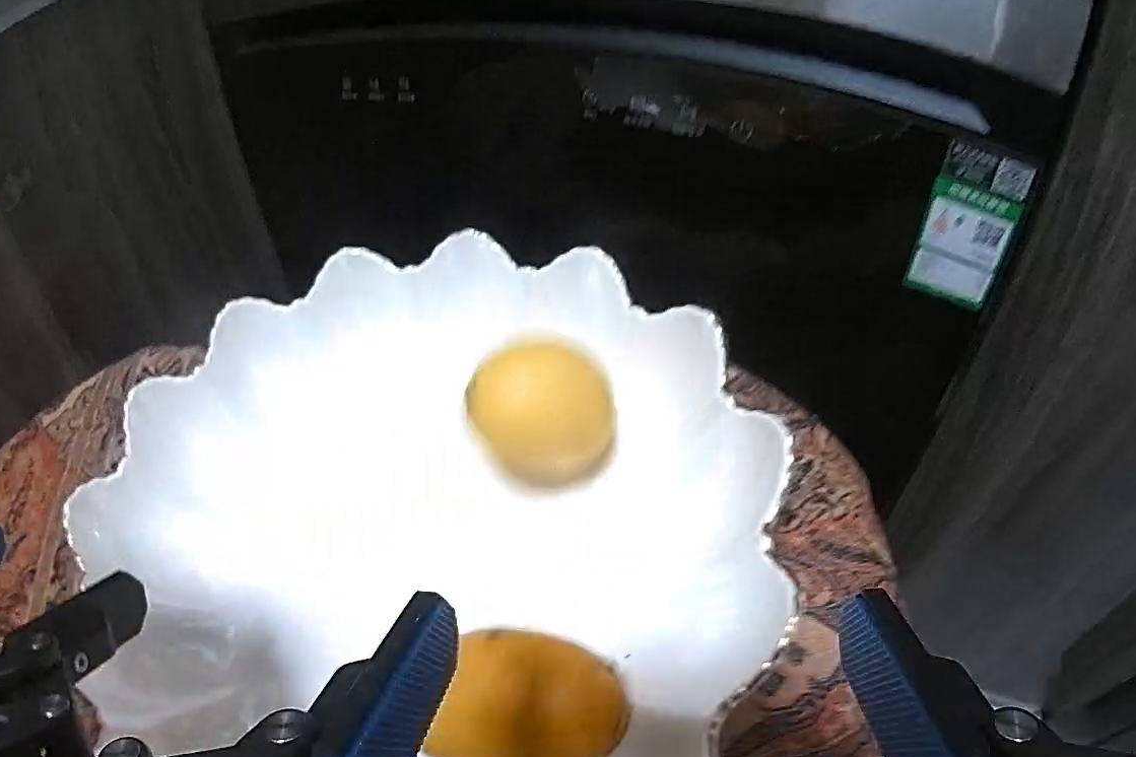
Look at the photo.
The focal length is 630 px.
width of the small pale fruit seen at (539, 402)	55 mm
the small pale fruit seen at (539, 402) depth from viewpoint	235 mm
